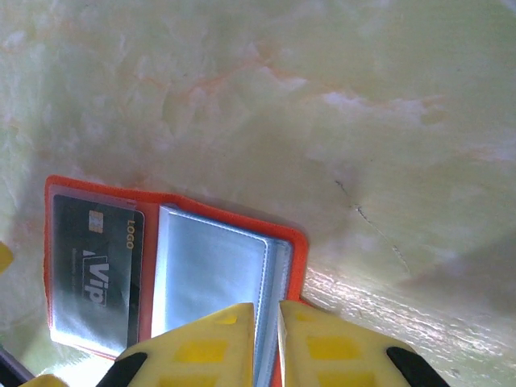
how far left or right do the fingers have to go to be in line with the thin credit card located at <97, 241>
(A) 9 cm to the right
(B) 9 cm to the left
(B) 9 cm to the left
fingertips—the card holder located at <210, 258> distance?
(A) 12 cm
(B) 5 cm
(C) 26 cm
(B) 5 cm
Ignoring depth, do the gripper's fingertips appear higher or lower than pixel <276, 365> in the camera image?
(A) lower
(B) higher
(B) higher
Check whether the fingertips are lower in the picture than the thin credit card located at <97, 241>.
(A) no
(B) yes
(B) yes
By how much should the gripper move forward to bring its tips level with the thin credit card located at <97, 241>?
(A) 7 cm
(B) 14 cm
(A) 7 cm
